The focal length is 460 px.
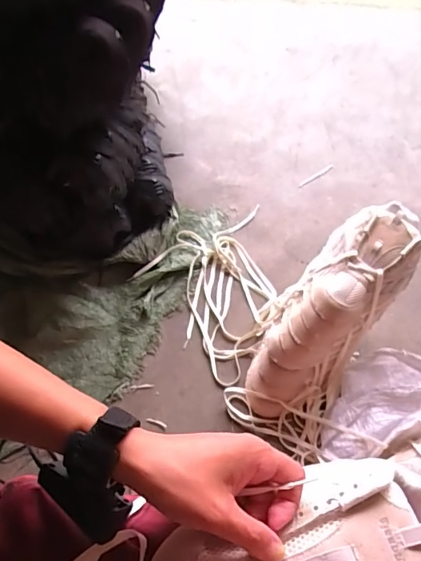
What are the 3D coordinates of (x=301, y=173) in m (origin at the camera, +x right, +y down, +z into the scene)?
(0.212, -0.249, 1.094)

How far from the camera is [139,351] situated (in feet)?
2.923

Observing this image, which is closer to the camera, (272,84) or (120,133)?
(120,133)

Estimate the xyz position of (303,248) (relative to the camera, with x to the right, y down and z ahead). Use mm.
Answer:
(203, -70, 1012)

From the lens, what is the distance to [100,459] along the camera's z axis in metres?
0.296

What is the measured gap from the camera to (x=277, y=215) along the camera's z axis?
1.052m

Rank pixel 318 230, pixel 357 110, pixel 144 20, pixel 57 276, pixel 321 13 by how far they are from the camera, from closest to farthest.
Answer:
pixel 144 20 < pixel 57 276 < pixel 318 230 < pixel 357 110 < pixel 321 13

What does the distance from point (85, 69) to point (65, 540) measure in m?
0.600

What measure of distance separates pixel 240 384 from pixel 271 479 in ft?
1.722

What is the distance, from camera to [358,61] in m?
1.235

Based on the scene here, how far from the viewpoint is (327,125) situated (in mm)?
1152

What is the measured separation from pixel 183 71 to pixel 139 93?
1.299ft

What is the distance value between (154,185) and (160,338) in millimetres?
307

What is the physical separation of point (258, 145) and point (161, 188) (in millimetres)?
316

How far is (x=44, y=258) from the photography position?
92.1 centimetres

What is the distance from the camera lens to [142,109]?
87.6 centimetres

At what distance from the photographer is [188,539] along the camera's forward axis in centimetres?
33.2

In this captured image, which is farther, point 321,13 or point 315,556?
point 321,13

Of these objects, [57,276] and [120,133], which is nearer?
[120,133]

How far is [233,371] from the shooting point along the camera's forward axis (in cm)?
89.0

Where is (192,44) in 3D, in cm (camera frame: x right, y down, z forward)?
(-4.9, -61.2, 123.4)

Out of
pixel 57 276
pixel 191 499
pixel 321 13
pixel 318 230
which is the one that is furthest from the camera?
pixel 321 13

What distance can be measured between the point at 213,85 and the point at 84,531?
1106 millimetres
